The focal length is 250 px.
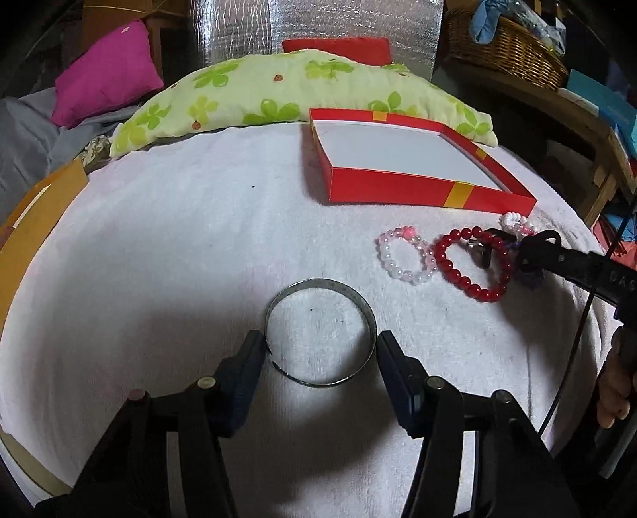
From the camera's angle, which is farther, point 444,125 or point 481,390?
point 444,125

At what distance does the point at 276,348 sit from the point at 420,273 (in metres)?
0.104

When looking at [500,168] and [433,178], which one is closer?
[433,178]

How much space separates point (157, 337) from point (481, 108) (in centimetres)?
138.6

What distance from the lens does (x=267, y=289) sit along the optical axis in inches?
5.77

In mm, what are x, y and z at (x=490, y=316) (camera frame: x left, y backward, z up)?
(-119, -136, -30)

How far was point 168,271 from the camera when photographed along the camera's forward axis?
15.1 centimetres

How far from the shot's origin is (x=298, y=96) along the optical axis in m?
0.351

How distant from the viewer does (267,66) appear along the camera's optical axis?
34.1 centimetres

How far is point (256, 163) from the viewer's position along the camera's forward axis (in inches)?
10.16

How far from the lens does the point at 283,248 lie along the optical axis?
0.553 ft

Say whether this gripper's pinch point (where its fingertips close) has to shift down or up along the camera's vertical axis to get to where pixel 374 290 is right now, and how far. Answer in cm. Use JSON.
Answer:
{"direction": "up", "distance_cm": 2.4}

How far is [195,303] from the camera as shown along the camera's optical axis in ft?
0.450

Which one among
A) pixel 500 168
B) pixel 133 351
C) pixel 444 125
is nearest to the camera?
pixel 133 351

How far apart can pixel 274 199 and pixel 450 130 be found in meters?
0.382

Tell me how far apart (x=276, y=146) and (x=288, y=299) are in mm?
245

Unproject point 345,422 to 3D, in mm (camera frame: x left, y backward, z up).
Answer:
(-13, -102, -72)

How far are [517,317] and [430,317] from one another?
0.079 metres

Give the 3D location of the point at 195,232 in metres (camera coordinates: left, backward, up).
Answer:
(0.099, -0.177, 0.033)

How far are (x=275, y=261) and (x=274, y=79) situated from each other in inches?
15.44

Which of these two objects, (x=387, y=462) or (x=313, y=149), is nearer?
(x=387, y=462)

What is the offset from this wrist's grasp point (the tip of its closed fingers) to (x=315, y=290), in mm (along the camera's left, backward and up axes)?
(2, -17, 24)

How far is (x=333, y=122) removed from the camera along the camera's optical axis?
0.358m

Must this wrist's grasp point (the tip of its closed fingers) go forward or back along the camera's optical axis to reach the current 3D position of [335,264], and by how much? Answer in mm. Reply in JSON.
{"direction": "forward", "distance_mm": 31}

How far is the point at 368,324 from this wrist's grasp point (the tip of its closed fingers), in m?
0.029

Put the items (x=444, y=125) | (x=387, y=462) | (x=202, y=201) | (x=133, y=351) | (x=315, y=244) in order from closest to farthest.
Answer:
(x=387, y=462), (x=133, y=351), (x=315, y=244), (x=202, y=201), (x=444, y=125)

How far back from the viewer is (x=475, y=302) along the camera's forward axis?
0.471 ft
